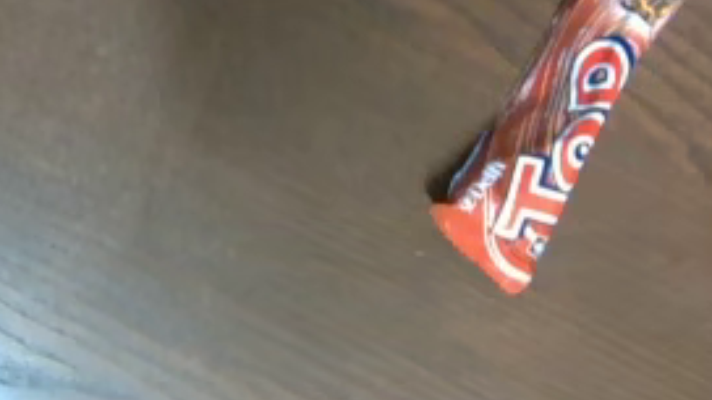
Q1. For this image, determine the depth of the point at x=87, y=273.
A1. 0.320 m

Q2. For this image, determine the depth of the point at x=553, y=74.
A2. 0.356 m

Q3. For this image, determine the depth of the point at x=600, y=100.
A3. 0.344 m

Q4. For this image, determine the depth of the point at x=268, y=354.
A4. 0.340 m

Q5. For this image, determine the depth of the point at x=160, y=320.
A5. 0.328 m

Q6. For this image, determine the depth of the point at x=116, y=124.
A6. 0.322 m

